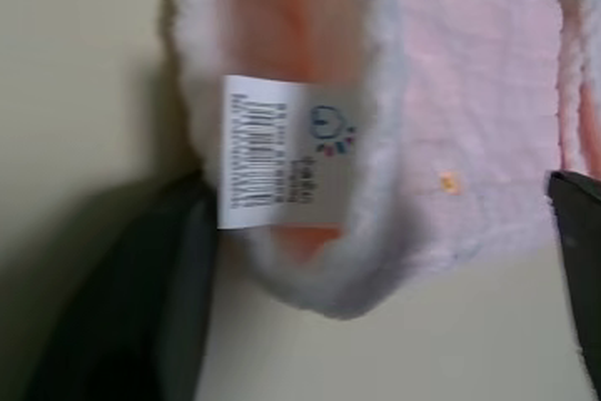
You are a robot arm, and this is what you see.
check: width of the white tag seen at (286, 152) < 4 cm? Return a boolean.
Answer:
true
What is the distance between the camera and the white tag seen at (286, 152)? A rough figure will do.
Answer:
12 cm
